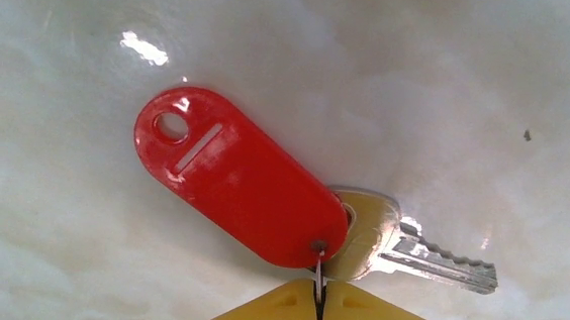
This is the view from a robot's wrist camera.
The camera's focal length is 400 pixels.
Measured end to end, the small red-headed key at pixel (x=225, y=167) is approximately 1.9 in.
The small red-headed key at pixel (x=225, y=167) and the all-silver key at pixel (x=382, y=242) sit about 1.6 in from each other.
